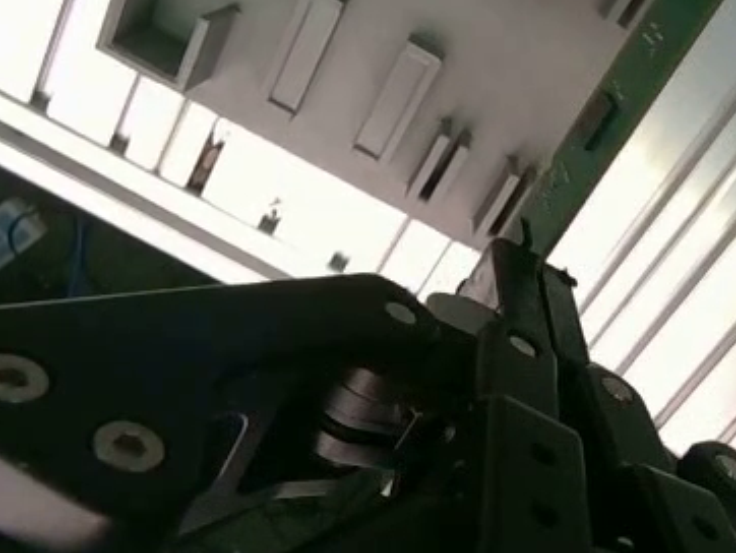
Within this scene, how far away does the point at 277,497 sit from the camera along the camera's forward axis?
0.347ft

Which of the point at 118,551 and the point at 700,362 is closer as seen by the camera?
the point at 118,551

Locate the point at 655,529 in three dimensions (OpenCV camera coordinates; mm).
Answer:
(33, 29, 89)

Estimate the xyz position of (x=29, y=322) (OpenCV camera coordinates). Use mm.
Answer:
(-34, 5, 86)

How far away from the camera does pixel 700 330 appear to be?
16.18 inches

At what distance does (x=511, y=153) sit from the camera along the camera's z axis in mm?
379

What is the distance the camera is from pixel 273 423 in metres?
0.106

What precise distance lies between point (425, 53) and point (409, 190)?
0.193ft

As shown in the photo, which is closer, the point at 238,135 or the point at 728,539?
the point at 728,539

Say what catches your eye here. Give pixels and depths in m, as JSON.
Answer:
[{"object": "green ram", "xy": [663, 33], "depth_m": 0.172}]

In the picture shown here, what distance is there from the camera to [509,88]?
0.367 metres

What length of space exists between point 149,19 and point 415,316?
0.298 meters

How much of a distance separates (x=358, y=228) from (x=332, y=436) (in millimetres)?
306

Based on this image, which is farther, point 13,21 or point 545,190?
point 13,21

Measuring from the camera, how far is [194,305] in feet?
0.330

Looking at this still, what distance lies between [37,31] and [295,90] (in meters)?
0.123

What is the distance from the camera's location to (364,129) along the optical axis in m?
0.374

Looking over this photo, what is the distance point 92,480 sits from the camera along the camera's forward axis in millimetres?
72
